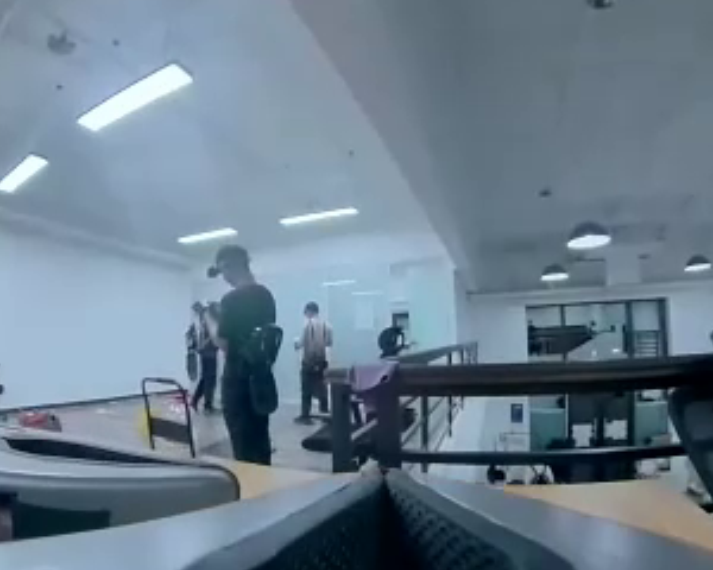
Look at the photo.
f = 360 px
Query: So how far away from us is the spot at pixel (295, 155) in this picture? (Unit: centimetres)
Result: 450.5 centimetres
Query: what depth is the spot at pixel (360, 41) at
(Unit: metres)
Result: 1.254 metres
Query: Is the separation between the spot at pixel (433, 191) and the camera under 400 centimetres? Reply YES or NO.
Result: YES
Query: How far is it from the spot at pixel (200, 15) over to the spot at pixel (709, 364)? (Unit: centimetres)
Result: 373.7 centimetres
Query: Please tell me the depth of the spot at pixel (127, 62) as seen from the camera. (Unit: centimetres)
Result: 288.0 centimetres
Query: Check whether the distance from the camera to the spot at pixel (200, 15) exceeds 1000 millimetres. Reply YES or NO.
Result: YES
